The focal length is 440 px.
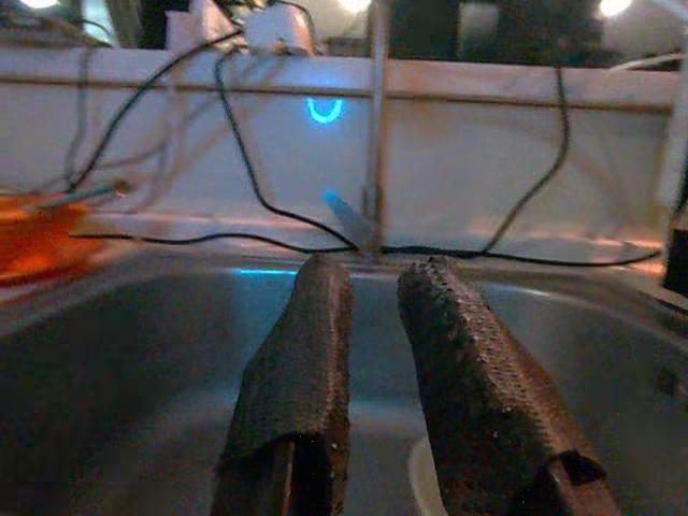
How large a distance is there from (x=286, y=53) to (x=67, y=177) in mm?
320

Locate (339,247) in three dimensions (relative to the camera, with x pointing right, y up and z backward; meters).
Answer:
(-0.005, 0.009, -0.541)

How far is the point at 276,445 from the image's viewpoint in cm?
5.6

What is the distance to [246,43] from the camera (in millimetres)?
490

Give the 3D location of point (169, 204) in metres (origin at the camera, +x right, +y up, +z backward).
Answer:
(-0.229, 0.066, -0.562)

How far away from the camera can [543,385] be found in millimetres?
63

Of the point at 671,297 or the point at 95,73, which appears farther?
the point at 95,73

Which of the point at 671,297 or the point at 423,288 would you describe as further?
the point at 671,297

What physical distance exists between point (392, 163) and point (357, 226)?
116mm

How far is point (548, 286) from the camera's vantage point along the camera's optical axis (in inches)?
17.87

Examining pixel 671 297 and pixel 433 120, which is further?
pixel 433 120

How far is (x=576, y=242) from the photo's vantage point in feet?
1.781

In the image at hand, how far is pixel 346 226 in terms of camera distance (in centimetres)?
47.8

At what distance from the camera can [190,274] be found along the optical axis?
46.1 centimetres

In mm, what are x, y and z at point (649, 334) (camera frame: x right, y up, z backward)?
(253, -66, -348)

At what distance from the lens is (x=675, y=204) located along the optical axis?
1.457 ft

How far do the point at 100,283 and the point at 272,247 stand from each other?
8.15 inches

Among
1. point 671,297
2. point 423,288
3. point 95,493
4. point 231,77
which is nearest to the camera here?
point 423,288

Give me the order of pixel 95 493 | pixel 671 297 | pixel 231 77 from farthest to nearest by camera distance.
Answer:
pixel 231 77 → pixel 671 297 → pixel 95 493

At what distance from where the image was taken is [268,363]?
66 millimetres

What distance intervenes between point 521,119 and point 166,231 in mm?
473

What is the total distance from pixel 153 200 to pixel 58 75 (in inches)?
7.09

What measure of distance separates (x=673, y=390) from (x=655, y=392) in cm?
1.6
